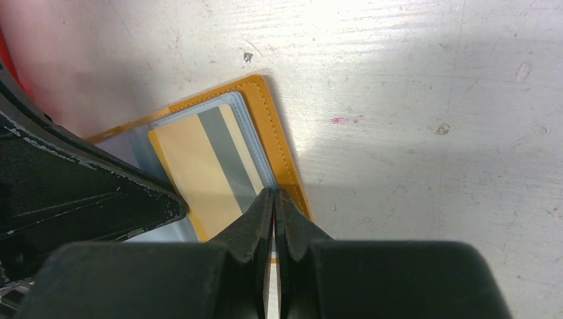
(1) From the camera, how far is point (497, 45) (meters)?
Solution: 0.105 meters.
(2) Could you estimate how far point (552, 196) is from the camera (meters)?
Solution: 0.113 meters.
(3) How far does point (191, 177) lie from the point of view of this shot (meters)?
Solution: 0.166 meters.
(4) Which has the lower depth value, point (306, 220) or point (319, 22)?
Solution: Point (306, 220).
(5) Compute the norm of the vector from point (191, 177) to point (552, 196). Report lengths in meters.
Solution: 0.167 meters.
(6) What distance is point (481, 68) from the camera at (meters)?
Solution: 0.109 meters.
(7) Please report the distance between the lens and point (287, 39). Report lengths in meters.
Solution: 0.132 meters.
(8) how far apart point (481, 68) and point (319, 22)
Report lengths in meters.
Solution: 0.067 meters.
